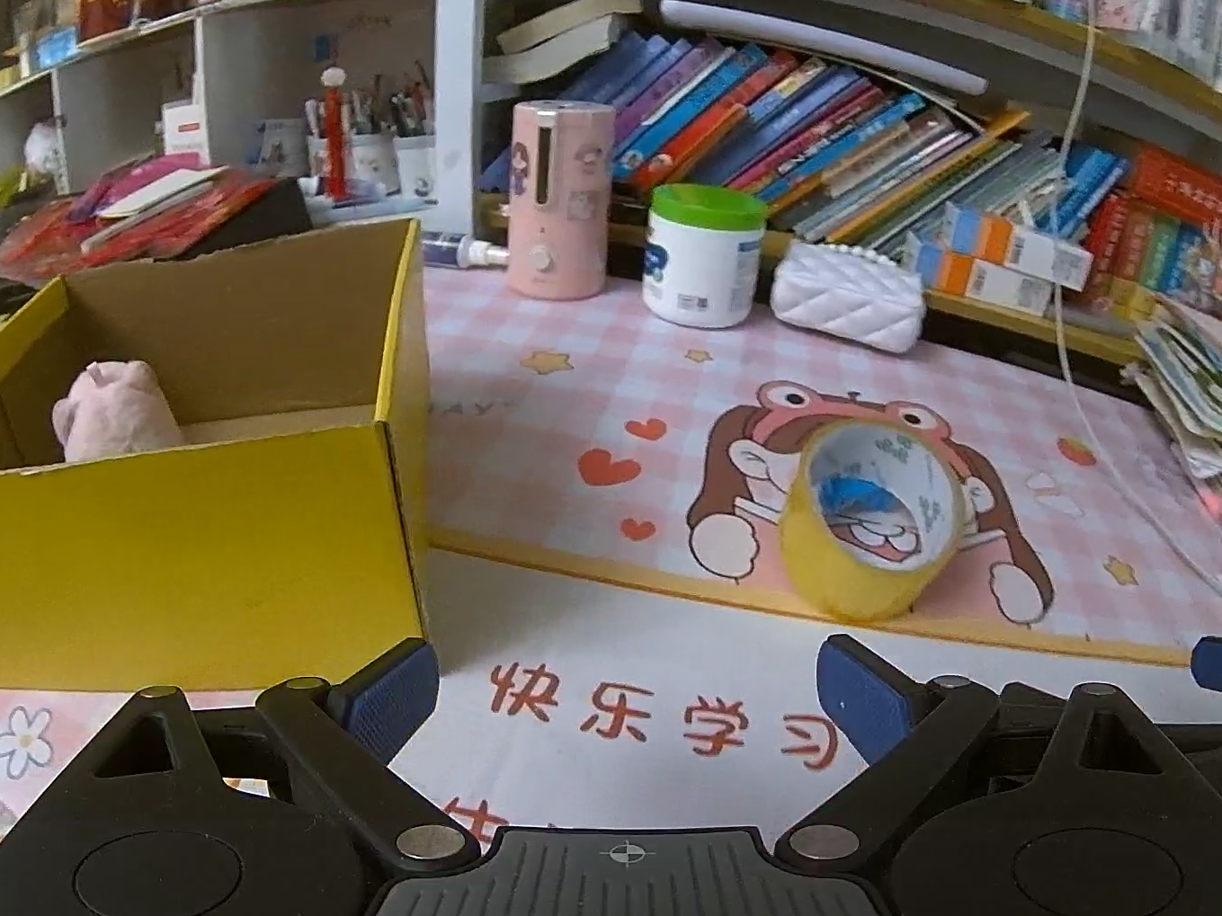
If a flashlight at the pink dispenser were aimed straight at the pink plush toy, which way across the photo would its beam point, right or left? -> left
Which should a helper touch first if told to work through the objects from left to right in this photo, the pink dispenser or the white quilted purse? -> the pink dispenser
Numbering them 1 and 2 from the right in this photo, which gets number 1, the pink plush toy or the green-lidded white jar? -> the green-lidded white jar
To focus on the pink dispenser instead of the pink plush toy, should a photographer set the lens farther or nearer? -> farther
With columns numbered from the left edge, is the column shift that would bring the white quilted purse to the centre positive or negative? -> negative
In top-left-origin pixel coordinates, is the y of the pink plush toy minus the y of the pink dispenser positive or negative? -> positive
